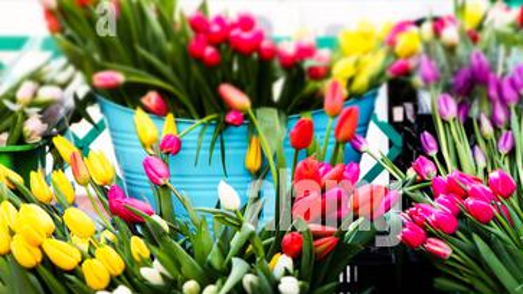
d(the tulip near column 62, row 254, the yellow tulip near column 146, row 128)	334 mm
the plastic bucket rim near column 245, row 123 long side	486 mm
